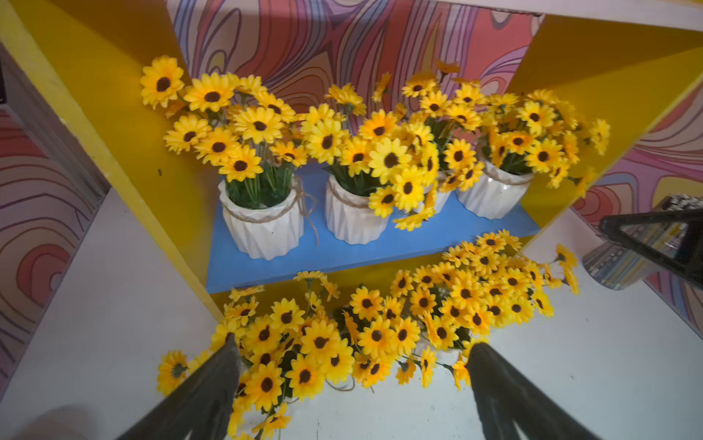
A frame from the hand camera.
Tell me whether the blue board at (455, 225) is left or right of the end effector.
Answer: Right
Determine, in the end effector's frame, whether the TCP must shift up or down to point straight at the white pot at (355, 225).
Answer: Down
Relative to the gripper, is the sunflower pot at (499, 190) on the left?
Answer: No
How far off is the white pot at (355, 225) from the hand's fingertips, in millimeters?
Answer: About 213 millimeters
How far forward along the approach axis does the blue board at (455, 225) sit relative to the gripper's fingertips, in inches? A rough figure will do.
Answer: About 11 inches
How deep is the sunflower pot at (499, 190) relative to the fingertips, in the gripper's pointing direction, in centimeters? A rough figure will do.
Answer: About 27 centimeters
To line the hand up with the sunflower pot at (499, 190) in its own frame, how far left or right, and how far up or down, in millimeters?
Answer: Right by 213 millimeters, down by 41 millimeters
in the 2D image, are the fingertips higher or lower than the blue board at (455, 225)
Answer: Lower
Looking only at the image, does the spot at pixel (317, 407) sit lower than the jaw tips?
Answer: Yes
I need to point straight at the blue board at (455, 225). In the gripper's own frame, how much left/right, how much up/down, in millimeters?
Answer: Right by 158 millimeters, down by 94 millimeters
